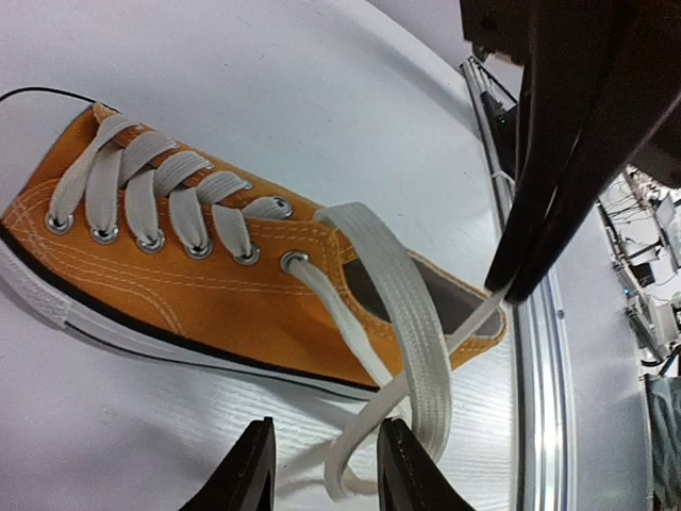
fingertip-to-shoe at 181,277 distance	0.07 meters.
